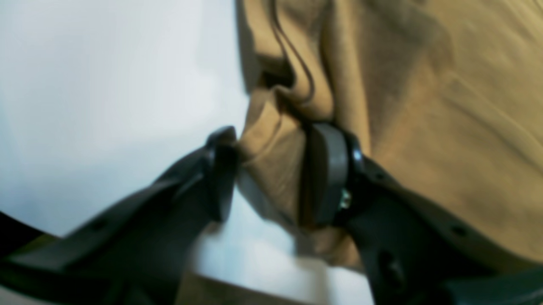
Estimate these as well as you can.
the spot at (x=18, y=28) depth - 10.8 cm
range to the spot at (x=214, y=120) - 11.9 cm
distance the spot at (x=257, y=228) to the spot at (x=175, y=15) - 11.5 cm
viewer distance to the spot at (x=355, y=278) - 13.0 cm
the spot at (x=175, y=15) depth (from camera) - 11.0 cm
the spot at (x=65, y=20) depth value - 10.7 cm
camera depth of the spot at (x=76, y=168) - 12.0 cm
